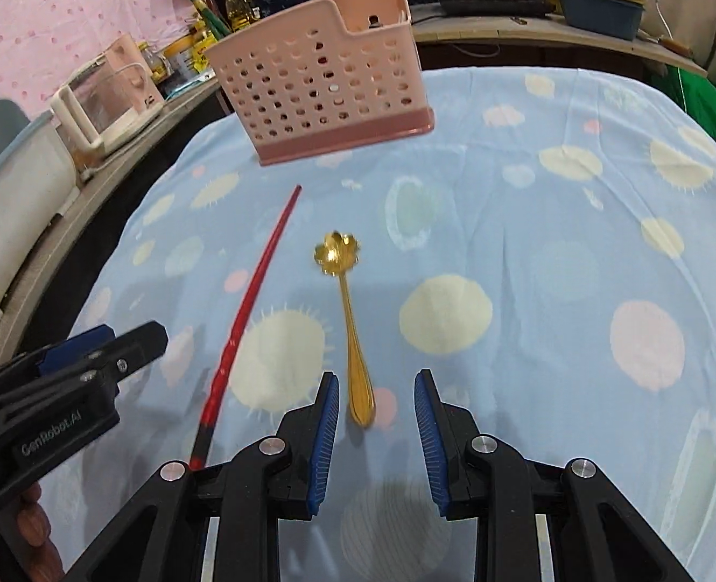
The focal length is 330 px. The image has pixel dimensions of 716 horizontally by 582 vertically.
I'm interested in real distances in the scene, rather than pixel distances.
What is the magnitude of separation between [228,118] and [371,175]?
13.47 inches

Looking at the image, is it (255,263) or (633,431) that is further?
(255,263)

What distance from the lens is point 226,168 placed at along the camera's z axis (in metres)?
0.359

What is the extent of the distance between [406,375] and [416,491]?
0.053 meters

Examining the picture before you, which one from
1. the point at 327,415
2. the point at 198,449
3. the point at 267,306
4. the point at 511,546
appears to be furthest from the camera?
the point at 267,306

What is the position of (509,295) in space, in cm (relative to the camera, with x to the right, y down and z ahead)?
(7.6, 0.2, 15.6)

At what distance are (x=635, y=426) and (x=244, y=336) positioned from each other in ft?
0.694

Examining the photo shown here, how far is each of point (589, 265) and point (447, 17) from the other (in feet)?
2.518

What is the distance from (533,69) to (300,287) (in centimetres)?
37.0

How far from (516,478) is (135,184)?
0.758 meters

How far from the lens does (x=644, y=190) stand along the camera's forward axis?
0.533 ft

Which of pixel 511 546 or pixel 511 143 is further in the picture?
pixel 511 143

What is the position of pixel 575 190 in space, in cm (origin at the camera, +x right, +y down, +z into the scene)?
(14.4, -6.9, 18.2)

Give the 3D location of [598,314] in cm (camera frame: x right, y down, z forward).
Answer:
(11.7, 1.1, 13.2)

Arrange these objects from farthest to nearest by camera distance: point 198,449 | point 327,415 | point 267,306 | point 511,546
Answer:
point 267,306 > point 198,449 > point 327,415 > point 511,546

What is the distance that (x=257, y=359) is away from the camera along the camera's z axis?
0.180 metres

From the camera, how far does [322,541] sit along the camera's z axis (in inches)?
4.41

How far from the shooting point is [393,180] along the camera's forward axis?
240 mm

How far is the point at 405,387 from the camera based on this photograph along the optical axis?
0.145 metres

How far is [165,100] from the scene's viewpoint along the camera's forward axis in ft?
2.310

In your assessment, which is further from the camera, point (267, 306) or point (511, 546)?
point (267, 306)

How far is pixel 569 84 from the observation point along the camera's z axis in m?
0.257

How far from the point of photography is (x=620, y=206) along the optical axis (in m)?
0.162
